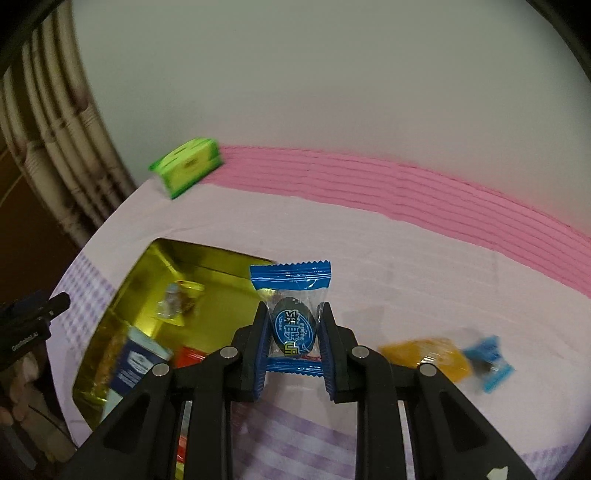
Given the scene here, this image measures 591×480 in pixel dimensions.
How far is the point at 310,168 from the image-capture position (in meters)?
0.372

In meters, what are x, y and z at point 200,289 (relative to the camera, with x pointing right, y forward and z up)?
(-0.105, 0.242, -0.045)

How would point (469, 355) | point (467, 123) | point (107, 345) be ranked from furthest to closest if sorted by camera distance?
1. point (467, 123)
2. point (107, 345)
3. point (469, 355)

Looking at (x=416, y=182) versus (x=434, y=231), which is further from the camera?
(x=416, y=182)

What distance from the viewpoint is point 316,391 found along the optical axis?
6.40 inches

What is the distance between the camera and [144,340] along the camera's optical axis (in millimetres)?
172

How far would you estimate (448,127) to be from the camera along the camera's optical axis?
0.845 feet

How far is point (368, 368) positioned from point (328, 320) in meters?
0.035

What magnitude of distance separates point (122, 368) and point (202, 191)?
324 millimetres

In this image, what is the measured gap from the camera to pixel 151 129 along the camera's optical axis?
0.560 m

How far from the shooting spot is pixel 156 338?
0.684ft

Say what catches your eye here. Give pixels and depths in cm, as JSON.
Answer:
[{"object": "blue candy", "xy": [291, 325], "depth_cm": 10.1}]

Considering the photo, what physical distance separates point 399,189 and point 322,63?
24.0 cm

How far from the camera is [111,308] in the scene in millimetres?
190

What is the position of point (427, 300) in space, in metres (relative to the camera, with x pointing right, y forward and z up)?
(0.136, 0.197, -0.051)

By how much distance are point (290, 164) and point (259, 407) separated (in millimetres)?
371

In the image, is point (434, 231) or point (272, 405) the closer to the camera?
point (272, 405)

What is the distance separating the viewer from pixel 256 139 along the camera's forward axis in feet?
1.484
